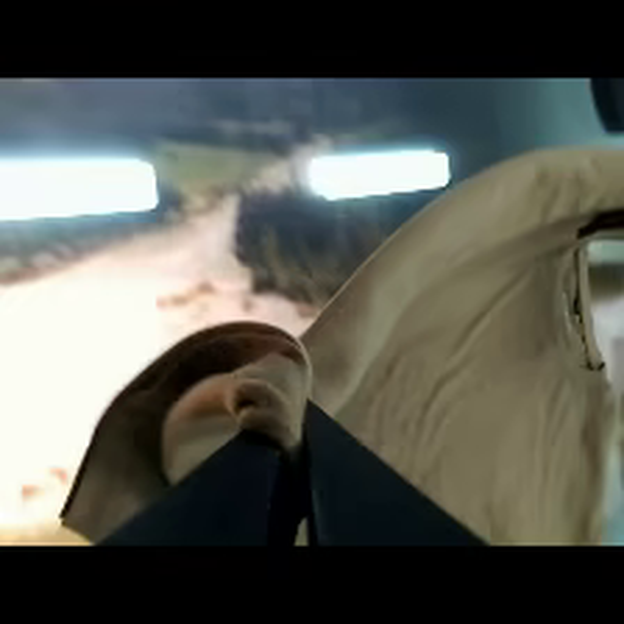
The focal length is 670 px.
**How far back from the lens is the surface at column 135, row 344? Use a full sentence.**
In camera coordinates, the surface at column 135, row 344 has a depth of 32.5 centimeters.

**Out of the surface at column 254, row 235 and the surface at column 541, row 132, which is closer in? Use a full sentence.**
Between the surface at column 254, row 235 and the surface at column 541, row 132, the one closer to the camera is the surface at column 254, row 235.

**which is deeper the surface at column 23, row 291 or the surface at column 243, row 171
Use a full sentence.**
For the surface at column 23, row 291 versus the surface at column 243, row 171, the deeper object is the surface at column 243, row 171.

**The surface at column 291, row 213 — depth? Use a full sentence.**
The z-distance from the camera to the surface at column 291, row 213 is 39.8 centimeters.

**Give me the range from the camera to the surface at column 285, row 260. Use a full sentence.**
Looking through the camera, the surface at column 285, row 260 is about 39.4 centimeters away.

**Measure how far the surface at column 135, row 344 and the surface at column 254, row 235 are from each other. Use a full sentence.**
The real-world distance between the surface at column 135, row 344 and the surface at column 254, row 235 is approximately 9.7 centimeters.

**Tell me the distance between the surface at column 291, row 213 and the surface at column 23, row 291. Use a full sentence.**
The vector from the surface at column 291, row 213 to the surface at column 23, row 291 has a length of 16.6 centimeters.

